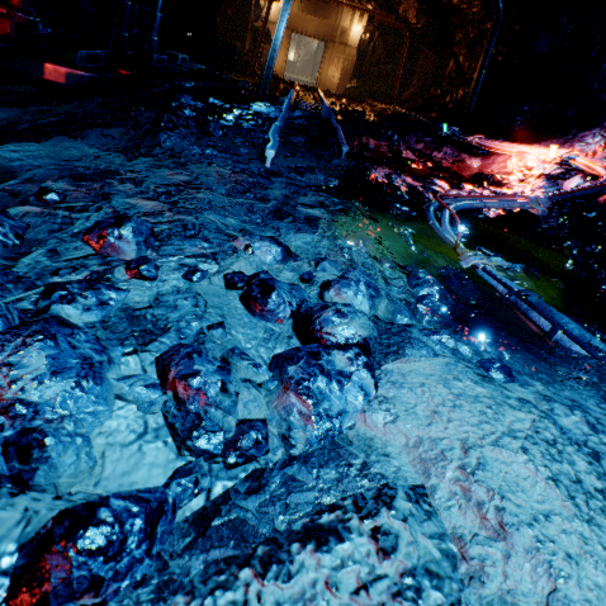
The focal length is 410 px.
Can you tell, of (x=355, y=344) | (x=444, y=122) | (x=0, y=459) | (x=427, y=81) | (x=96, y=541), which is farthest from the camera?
(x=427, y=81)

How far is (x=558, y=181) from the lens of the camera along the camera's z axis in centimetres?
466

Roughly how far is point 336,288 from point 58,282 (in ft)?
3.32

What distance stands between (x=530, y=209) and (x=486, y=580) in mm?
4083

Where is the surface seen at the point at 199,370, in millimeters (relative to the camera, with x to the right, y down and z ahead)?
(-270, 175, 1064)

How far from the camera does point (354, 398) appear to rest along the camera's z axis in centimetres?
120

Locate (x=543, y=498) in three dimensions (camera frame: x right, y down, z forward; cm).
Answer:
(58, 47, 100)

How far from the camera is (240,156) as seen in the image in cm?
354

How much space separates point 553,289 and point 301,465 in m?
2.54

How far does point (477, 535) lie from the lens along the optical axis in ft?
2.93

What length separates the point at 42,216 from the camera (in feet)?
5.41

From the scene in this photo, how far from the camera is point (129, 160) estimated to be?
2.58 m

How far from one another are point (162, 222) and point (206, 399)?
114cm

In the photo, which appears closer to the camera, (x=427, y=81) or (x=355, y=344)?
(x=355, y=344)

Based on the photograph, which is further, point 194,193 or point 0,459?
point 194,193

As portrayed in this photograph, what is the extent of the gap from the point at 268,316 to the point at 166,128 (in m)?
2.81

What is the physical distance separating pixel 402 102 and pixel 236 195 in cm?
1706

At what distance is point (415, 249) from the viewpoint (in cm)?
278

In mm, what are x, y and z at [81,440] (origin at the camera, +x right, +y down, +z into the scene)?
(-461, 285, 852)

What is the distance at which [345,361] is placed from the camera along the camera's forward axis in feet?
4.26

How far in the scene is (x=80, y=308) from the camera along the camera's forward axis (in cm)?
118

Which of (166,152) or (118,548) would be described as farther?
(166,152)

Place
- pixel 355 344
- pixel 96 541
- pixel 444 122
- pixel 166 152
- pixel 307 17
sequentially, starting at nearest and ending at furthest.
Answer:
1. pixel 96 541
2. pixel 355 344
3. pixel 166 152
4. pixel 444 122
5. pixel 307 17
